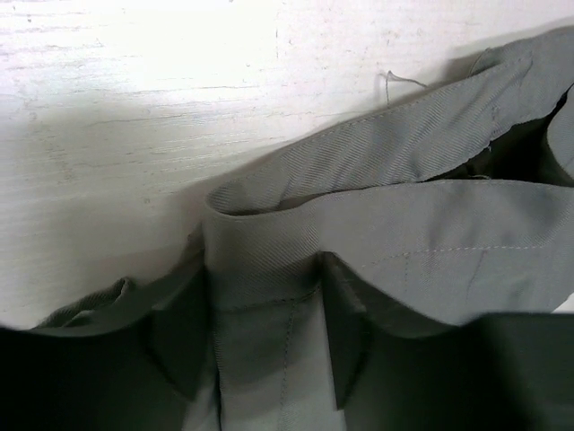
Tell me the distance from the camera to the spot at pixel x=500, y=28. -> approx. 19.1 cm
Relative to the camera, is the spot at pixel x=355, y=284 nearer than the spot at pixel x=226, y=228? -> yes
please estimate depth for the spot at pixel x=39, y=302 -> approx. 13.5 cm
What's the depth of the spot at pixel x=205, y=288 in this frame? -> approx. 12.7 cm
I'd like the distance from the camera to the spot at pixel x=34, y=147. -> approx. 11.7 cm
